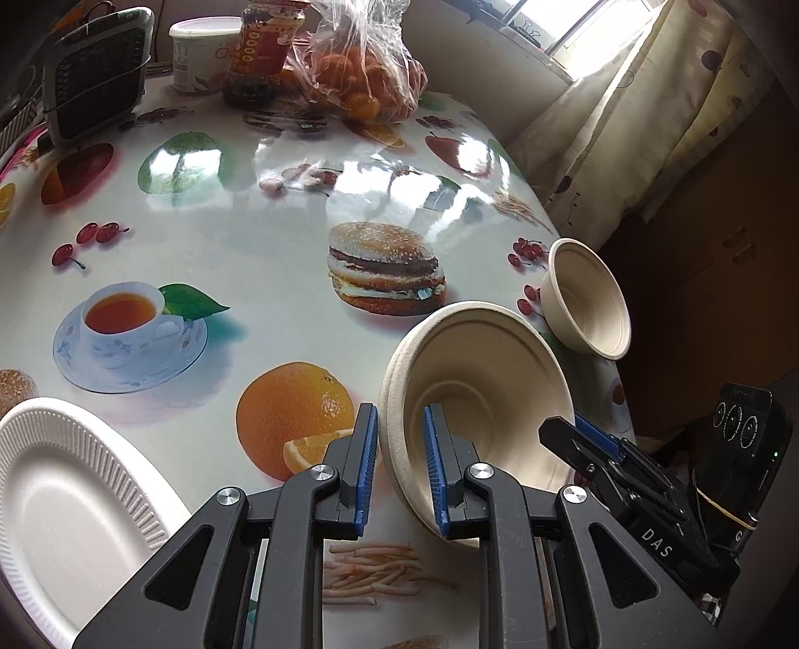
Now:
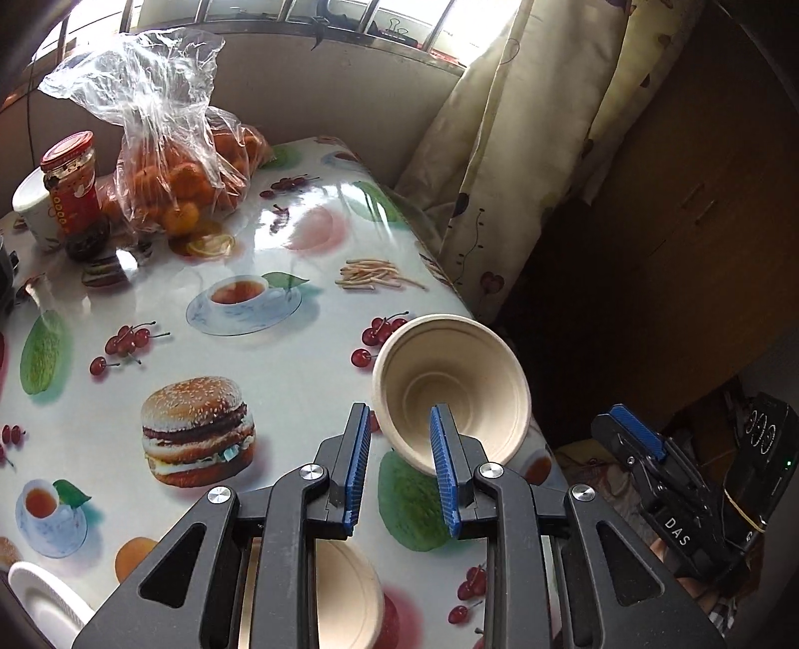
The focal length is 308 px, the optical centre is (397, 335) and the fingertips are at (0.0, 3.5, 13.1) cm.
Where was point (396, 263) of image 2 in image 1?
[529, 206]
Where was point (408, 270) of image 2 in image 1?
[537, 215]
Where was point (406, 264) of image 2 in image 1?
[535, 210]
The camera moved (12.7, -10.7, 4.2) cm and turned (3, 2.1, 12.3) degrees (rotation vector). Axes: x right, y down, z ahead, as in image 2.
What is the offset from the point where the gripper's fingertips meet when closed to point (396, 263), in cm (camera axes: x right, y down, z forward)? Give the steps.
Same point in image 1: (529, 206)
Lens distortion: too large to triangulate
Depth: about 33.7 cm
Right of the camera = (x - centre x) * depth / focal length = (396 - 397) * 33.7 / 308 = -0.1 cm
Down from the camera = (y - centre y) * depth / focal length = (263 - 335) * 33.7 / 308 = -7.9 cm
From the fingertips = (right, down, depth) - fingertips = (-0.1, -7.9, 33.7) - (0.0, 3.5, 13.1) = (-0.1, -11.4, 20.6) cm
Between the fingers? no
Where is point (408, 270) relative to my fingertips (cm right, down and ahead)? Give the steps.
Same point in image 1: (537, 215)
Lens distortion: too large to triangulate
Depth: about 33.7 cm
Right of the camera = (x - centre x) * depth / focal length = (408 - 397) * 33.7 / 308 = 1.2 cm
Down from the camera = (y - centre y) * depth / focal length = (270 - 335) * 33.7 / 308 = -7.1 cm
From the fingertips = (right, down, depth) - fingertips = (1.2, -7.1, 33.7) - (0.0, 3.5, 13.1) = (1.2, -10.6, 20.6) cm
Between the fingers? no
